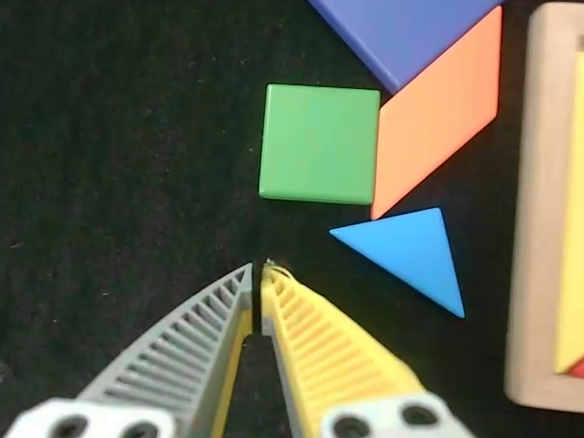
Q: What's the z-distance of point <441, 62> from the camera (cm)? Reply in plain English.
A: It's 13.2 cm away.
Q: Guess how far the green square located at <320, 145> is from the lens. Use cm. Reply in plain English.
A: I'd say 13.2 cm.
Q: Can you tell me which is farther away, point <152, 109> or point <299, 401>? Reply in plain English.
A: Point <152, 109> lies farther out.
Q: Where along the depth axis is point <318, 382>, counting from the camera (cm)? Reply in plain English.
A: Its depth is about 8.6 cm.
